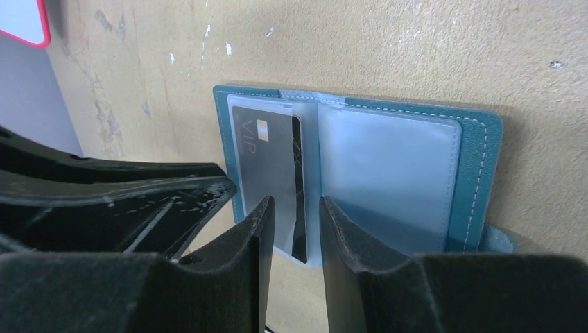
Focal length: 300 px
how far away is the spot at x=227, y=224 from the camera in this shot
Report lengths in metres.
Along the camera's viewing axis, the spot at x=227, y=224 is 0.254 m out.
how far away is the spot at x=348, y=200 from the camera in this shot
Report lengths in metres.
Along the camera's viewing axis, the spot at x=348, y=200 is 0.141 m out.
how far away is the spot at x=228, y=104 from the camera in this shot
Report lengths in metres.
Along the camera's viewing axis, the spot at x=228, y=104 is 0.180 m out.
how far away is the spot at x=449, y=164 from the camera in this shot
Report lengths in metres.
Along the camera's viewing axis, the spot at x=449, y=164 is 0.104 m out.
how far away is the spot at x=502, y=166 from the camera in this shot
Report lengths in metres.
Along the camera's viewing axis, the spot at x=502, y=166 is 0.102 m out.
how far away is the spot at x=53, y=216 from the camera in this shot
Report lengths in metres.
Along the camera's viewing axis, the spot at x=53, y=216 is 0.132 m out.
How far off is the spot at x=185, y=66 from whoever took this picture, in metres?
The range from the camera to the spot at x=185, y=66 is 0.215 m.
